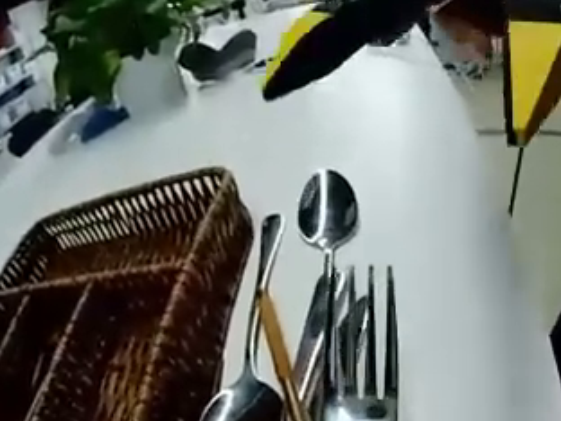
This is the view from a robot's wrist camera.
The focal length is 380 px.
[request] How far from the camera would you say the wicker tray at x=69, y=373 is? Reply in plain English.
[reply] About 7.5 inches.
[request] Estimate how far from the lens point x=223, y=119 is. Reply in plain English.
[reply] Point x=223, y=119 sits about 20.6 inches away.
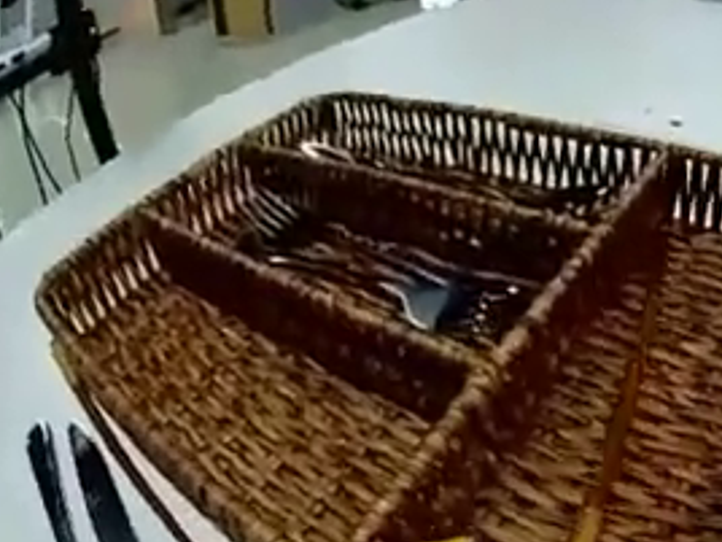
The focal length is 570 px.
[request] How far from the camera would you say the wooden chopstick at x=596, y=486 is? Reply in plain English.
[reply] About 6.6 inches.
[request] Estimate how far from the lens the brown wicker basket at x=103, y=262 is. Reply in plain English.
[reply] The brown wicker basket at x=103, y=262 sits about 12.5 inches away.
